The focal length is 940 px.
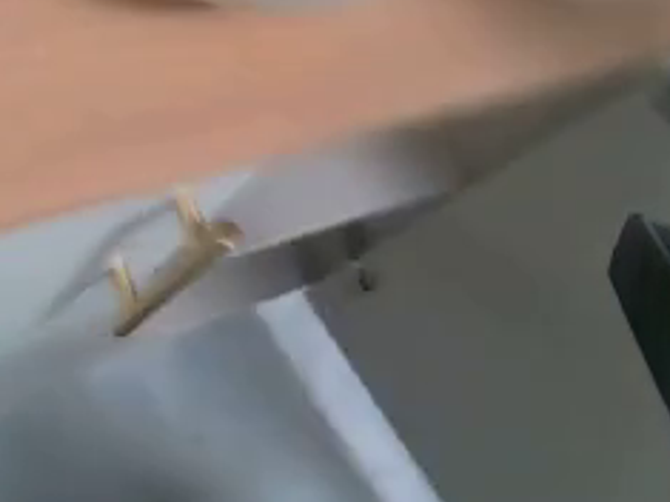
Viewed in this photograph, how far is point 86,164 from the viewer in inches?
9.65

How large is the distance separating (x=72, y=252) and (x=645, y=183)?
46.3cm

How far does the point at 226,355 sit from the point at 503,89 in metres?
0.80

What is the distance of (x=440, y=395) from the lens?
3.158ft

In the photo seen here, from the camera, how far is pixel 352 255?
3.182ft

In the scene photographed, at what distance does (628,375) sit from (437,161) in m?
0.24

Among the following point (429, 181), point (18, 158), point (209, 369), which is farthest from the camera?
point (209, 369)

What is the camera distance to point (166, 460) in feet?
3.37

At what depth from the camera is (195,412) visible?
1061 millimetres

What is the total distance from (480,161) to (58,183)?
0.61 metres

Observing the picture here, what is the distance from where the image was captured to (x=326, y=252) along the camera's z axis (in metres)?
1.00

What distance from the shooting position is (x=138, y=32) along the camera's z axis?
0.891 feet

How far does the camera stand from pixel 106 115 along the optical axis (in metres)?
0.25

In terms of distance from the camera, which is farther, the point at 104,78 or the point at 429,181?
the point at 429,181

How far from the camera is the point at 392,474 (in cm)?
119.7

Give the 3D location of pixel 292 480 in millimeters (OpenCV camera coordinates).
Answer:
(-54, 276, 1111)

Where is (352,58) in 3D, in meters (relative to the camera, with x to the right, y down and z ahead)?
(0.004, -0.063, 0.312)

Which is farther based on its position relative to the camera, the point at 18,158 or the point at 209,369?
the point at 209,369

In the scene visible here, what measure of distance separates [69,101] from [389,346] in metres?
0.76

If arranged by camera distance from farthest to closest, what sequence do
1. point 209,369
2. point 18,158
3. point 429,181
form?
point 209,369 → point 429,181 → point 18,158

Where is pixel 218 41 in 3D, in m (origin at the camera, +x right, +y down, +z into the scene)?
(-0.037, -0.064, 0.286)

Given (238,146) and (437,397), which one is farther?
(437,397)

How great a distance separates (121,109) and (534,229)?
1.902 feet
